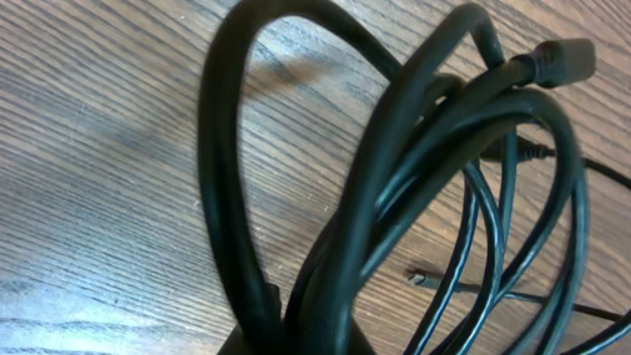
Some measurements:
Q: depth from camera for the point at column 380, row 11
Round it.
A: Its depth is about 22 centimeters.
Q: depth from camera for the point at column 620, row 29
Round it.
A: Its depth is about 27 centimeters.
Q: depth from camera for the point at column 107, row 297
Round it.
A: Its depth is about 21 centimeters.
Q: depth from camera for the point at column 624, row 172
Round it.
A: Its depth is about 30 centimeters.
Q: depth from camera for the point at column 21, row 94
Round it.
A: Its depth is about 18 centimeters.
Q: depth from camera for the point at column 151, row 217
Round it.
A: Its depth is about 21 centimeters.
